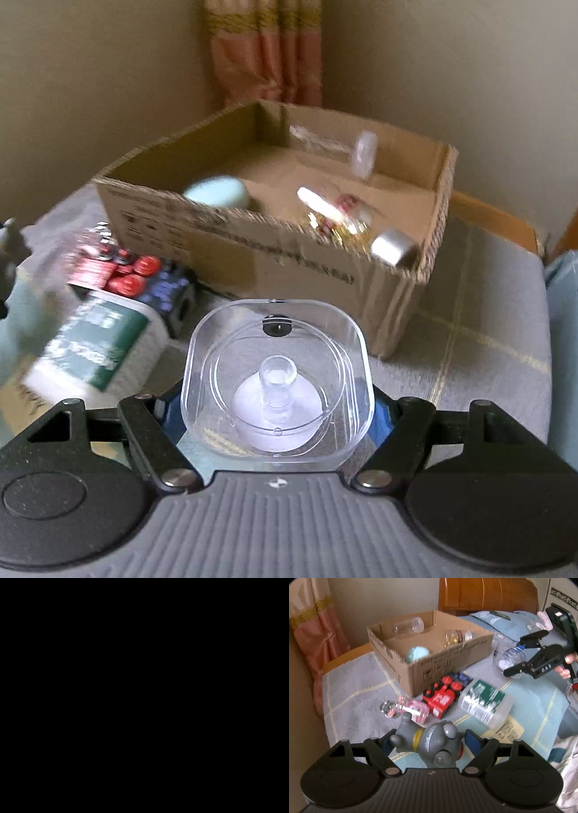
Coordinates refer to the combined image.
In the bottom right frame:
Q: How far into the scene is pixel (x=504, y=625), counting from the camera, in centimetres? Tell me briefly.
A: It's about 67.8 cm away.
Q: How far into the scene is the labelled tub near (x=484, y=702), counting from the camera, in centimetres? Tell me briefly.
A: It's about 19.5 cm away.
Q: How far into the scene is pixel (x=345, y=716), counting from the camera, in centimetres? Tell me briefly.
A: It's about 20.9 cm away.
Q: How far into the scene is pixel (x=429, y=710), counting from the camera, in centimetres? Tell me briefly.
A: It's about 22.0 cm away.
